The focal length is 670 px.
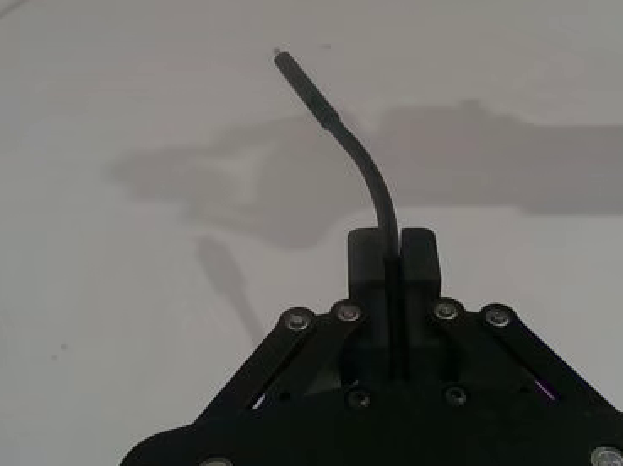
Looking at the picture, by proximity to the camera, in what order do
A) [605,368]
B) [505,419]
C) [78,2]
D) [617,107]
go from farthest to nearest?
1. [78,2]
2. [617,107]
3. [605,368]
4. [505,419]

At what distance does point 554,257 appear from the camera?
0.285m

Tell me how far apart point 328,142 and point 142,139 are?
11.0cm

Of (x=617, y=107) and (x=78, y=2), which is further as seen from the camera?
(x=78, y=2)

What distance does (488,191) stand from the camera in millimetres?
317

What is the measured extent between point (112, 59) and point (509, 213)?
0.293 m

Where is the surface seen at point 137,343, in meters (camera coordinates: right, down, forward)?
(-0.074, 0.047, 0.294)

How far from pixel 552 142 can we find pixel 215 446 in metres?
0.277

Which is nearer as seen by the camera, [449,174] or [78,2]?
[449,174]

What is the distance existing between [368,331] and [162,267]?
0.625 ft

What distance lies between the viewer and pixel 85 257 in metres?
0.335

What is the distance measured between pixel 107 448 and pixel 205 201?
0.131 meters

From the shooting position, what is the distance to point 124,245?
1.101 ft

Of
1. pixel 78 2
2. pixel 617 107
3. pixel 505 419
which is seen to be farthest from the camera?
pixel 78 2

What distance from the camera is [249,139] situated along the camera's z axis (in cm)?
37.4

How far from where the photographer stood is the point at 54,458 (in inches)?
10.33

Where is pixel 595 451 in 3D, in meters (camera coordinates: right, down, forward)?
(0.044, 0.034, 0.100)

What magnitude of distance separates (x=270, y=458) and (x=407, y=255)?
0.071 meters

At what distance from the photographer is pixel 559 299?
0.884 ft

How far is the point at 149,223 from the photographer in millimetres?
342

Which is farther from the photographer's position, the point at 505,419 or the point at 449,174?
the point at 449,174

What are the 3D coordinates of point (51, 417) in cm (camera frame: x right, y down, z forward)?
(-10.3, 7.3, 27.5)

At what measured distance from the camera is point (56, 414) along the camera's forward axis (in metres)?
0.276
